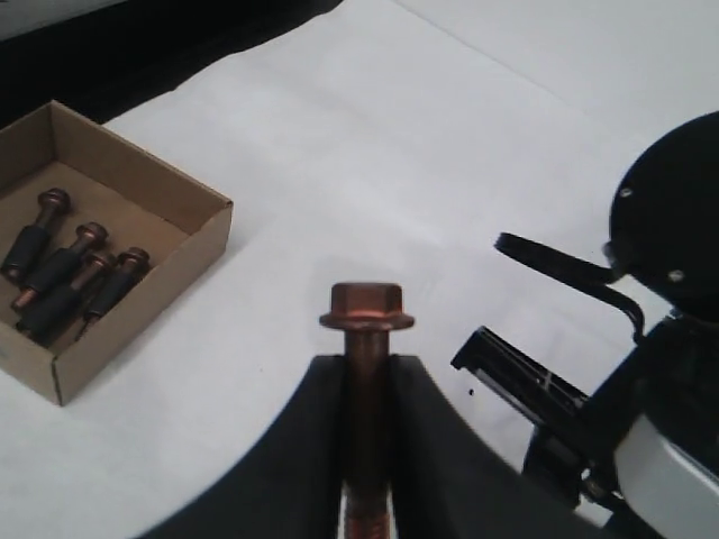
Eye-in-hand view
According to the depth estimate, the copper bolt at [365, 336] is 10.8 cm from the camera.
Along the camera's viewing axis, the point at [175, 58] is 55.2 cm out.
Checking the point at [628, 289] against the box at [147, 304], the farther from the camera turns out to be the point at [628, 289].
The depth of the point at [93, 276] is 34.4 cm.
